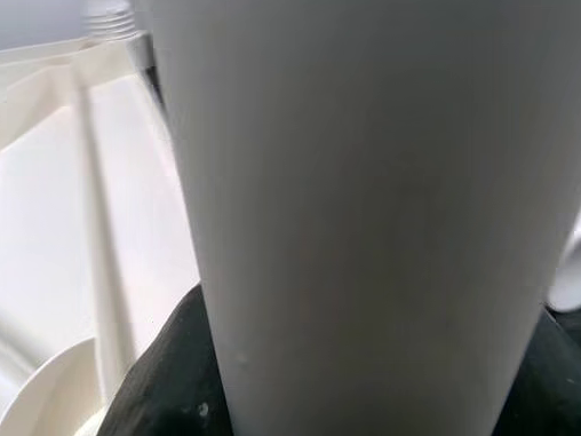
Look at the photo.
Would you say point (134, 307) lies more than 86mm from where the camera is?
yep
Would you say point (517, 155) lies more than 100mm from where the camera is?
nope
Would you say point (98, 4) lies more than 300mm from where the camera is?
yep
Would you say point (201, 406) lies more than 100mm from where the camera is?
nope
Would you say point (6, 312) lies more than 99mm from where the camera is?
yep
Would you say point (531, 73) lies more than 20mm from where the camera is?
yep
